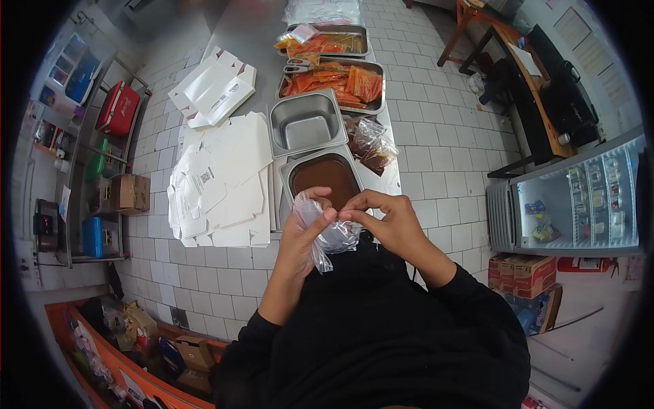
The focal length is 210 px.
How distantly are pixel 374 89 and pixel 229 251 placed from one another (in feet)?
4.412

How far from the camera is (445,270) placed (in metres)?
0.276

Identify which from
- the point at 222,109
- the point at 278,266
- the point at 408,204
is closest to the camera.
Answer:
the point at 408,204

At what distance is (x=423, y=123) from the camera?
58.49 inches

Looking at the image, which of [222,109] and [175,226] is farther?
[222,109]

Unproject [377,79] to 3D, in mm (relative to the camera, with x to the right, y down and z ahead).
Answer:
(135, -361, 544)

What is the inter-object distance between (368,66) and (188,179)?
657mm

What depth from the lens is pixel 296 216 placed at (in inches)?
11.49

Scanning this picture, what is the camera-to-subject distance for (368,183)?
21.46 inches

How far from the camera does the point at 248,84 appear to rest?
1.826ft

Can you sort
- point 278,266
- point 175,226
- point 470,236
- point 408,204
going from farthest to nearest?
point 470,236 > point 175,226 > point 278,266 > point 408,204

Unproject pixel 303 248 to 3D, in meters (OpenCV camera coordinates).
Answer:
(-0.040, 0.066, 0.282)

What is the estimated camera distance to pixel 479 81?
1.439m

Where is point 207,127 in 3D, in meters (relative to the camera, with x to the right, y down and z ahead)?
(-0.400, -0.232, 0.556)

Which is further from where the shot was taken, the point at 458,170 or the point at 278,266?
the point at 458,170

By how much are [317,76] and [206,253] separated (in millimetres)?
1415

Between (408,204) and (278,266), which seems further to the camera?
(278,266)

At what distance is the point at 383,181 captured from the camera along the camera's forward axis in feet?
1.781

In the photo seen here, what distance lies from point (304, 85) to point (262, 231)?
43.3 cm

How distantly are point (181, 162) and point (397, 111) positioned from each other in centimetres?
149.3

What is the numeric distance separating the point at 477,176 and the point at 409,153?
0.650 m

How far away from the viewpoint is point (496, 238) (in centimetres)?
120.9

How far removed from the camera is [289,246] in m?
0.286
